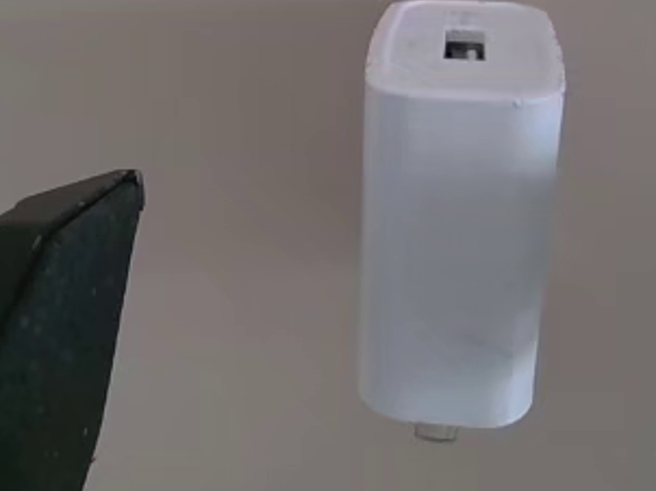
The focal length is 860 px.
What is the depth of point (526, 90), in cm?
10.3
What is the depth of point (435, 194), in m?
0.106
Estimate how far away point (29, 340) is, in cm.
6.9
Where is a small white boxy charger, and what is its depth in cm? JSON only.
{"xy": [465, 77], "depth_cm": 10.7}
